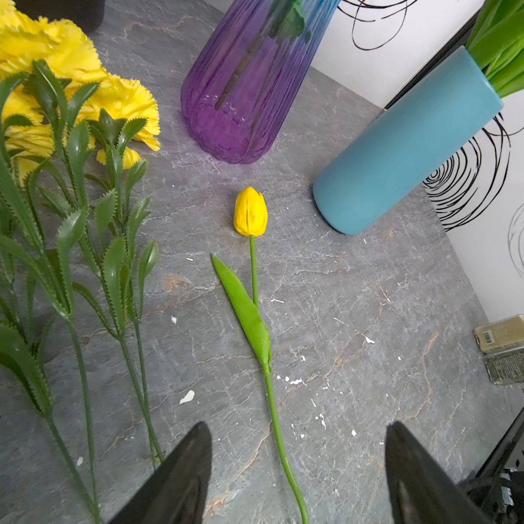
> If the blue vase at (x=421, y=132) and the jar at (x=519, y=330) exchange spots in this image, where does the blue vase at (x=421, y=132) sit relative to the jar at (x=519, y=330), left or right?
1) left
2) right
2
> In a depth map where nearer surfaces are rendered brighter, which of the jar at (x=519, y=330) or the blue vase at (x=421, y=132) would appear brighter?
1) the jar
2) the blue vase
2
> If a marble started at the jar at (x=519, y=330) and rolled straight toward the right edge of the photo, would it cross the photo's centre line?
1) yes
2) no
2
> If the two were slid sideways, each keeping its distance from the camera, until they overlapped in the picture, which of the green stem at (x=266, y=372) or the jar at (x=519, y=330) would be partly hidden?
1) the jar
2) the green stem
1
> Suppose the blue vase at (x=421, y=132) is to be moved into the green stem at (x=266, y=372)'s column of the photo. Is the needed shift toward the right?
1) no
2) yes
1
> If the screen darkens row by row starting at the top, which of the jar at (x=519, y=330) or the blue vase at (x=421, y=132) goes dark first?
1) the jar
2) the blue vase
2
